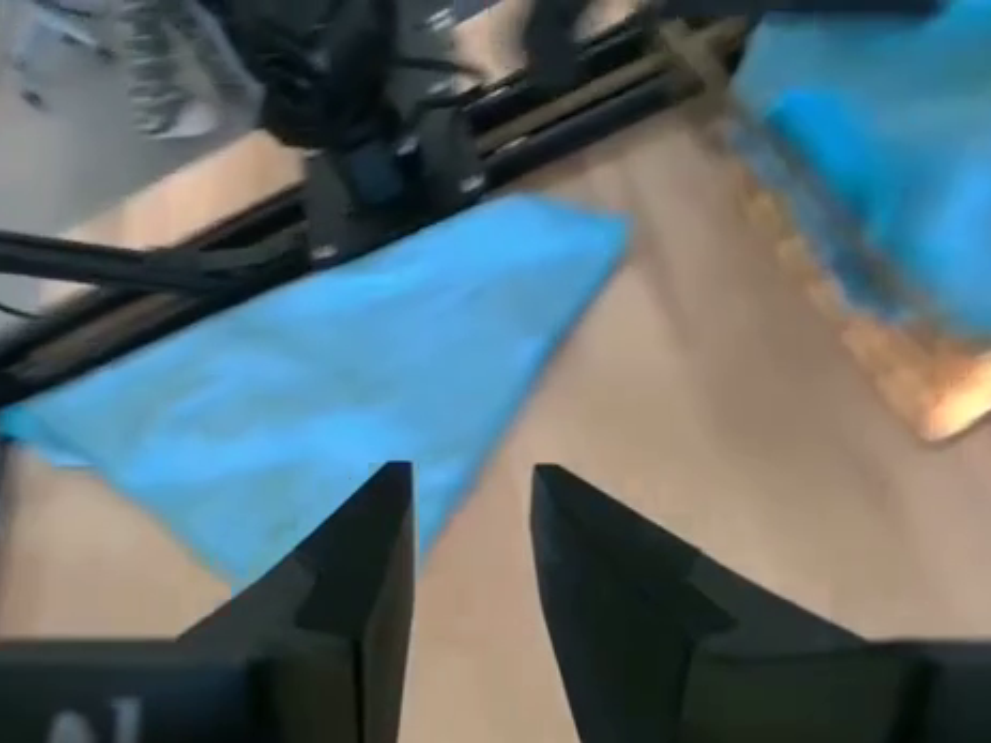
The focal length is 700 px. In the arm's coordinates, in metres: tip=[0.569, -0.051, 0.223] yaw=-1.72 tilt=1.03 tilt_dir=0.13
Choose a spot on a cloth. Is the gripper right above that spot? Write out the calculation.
Cloth: at (364, 371)
Where the gripper would land: (664, 718)
Offset right in the picture ~ -0.134 m
Offset up in the picture ~ 0.196 m
Picture right, in the arm's axes = (cos(yaw), sin(yaw)) = (cos(-1.72), sin(-1.72)) = (-0.149, -0.989)
Picture up, in the arm's axes = (-sin(yaw), cos(yaw)) = (0.989, -0.149)
Move = offset right * picture right + offset up * picture up = -0.134 * (-0.149, -0.989) + 0.196 * (0.989, -0.149) = (0.214, 0.103) m
Target = tip + move = (0.569, -0.051) + (0.214, 0.103) = (0.783, 0.052) m
Distance to move = sqrt(0.214**2 + 0.103**2) = 0.237 m
Lined up (within 0.02 m)? 0.237 >= 0.02, so no
